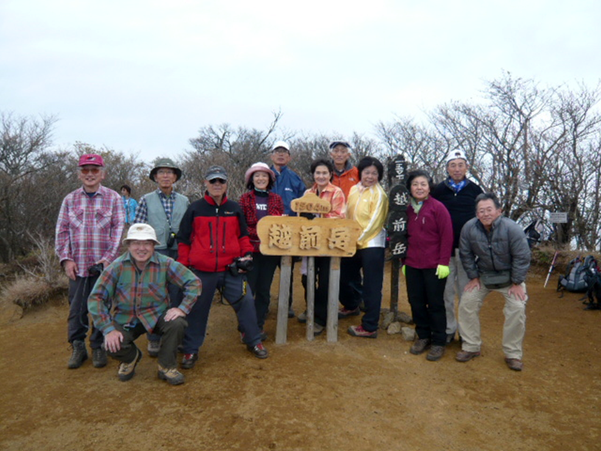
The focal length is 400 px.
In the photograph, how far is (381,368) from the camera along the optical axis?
3.68 m

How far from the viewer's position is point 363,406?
3.00m

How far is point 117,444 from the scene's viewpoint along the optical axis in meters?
2.51

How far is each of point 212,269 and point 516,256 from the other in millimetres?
2719

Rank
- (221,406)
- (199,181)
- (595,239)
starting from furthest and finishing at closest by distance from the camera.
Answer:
(199,181) → (595,239) → (221,406)

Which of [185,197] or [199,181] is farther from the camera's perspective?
[199,181]

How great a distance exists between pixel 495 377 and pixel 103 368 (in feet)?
11.4

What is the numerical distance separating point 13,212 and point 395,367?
9.79 m

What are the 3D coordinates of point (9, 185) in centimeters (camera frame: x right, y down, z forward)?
(-679, -93, 945)

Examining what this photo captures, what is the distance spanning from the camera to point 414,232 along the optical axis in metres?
4.01

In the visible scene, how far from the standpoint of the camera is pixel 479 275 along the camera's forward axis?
12.7ft

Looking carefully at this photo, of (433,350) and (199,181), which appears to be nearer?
(433,350)

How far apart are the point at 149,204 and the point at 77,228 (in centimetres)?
66

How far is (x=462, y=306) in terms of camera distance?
392 cm

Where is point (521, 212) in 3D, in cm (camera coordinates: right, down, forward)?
(538, -31, 986)

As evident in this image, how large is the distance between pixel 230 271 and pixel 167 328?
2.50 ft

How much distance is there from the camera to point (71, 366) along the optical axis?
3633 mm

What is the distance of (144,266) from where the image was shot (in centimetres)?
328

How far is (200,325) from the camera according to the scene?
371cm

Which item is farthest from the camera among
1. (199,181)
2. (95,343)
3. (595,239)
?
(199,181)

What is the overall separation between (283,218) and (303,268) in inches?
27.9

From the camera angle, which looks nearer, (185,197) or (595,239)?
(185,197)

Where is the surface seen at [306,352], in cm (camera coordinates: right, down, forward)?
(6, 126, 403)
